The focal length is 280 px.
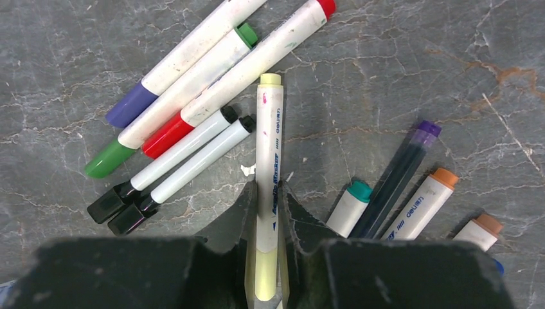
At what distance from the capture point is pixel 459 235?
5.53 inches

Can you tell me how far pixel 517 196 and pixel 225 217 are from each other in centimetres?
14.5

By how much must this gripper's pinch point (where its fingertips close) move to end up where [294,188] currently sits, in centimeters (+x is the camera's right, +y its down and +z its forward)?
(1.4, 0.1, 0.3)

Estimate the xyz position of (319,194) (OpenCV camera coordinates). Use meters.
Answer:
(0.026, 0.021, 0.151)

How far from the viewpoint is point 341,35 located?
0.14m

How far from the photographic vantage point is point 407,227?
140 mm

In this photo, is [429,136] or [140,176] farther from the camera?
[140,176]

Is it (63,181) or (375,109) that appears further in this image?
(63,181)

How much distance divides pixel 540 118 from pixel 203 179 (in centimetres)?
17.1

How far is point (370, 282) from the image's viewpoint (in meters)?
0.03

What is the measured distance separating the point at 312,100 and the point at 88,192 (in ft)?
0.48

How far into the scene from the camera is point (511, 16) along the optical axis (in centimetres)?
12.5

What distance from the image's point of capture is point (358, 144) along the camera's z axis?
144 millimetres

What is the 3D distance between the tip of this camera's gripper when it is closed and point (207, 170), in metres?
0.04

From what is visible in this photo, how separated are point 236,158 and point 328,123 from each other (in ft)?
0.17

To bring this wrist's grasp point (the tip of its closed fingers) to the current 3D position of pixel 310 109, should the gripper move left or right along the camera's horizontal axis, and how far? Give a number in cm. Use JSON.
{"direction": "right", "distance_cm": 2.2}

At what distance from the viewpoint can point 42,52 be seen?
0.16 metres

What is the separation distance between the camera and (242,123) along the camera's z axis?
0.14m

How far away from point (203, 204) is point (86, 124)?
0.09 m

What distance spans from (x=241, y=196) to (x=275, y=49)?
0.07 meters

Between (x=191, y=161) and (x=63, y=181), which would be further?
(x=63, y=181)

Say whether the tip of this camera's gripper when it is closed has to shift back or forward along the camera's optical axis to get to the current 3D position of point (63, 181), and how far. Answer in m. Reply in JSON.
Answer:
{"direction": "forward", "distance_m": 0.023}

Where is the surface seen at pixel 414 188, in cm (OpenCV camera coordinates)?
(7.5, 1.7, 14.4)

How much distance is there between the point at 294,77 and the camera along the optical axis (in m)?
0.14

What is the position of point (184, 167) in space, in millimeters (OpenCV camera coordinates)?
(-47, 6, 150)
